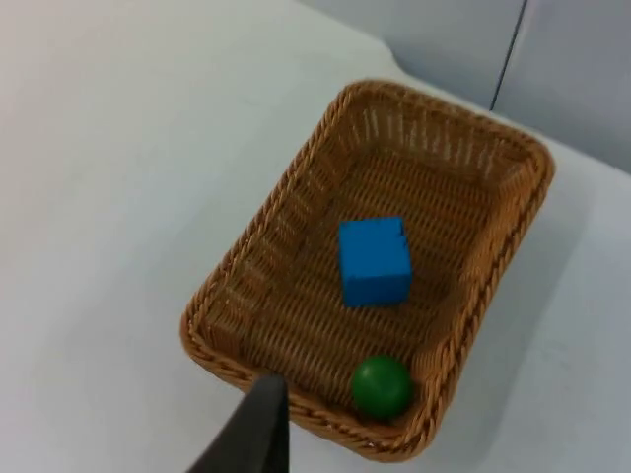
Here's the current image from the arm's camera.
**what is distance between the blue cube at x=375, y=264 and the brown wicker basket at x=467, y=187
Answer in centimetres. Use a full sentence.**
The brown wicker basket at x=467, y=187 lies at a distance from the blue cube at x=375, y=264 of about 15.4 cm.

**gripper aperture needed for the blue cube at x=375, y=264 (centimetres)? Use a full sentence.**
From the image, the width of the blue cube at x=375, y=264 is estimated at 5.1 cm.

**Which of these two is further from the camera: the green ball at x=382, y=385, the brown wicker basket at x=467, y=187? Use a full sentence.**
Of the two, the green ball at x=382, y=385 and the brown wicker basket at x=467, y=187, the farther is the brown wicker basket.

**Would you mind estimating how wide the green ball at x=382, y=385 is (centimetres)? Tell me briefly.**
Measured across, the green ball at x=382, y=385 comes to 4.2 cm.

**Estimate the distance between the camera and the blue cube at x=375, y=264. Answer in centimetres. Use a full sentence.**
The distance from the camera to the blue cube at x=375, y=264 is 43.9 cm.

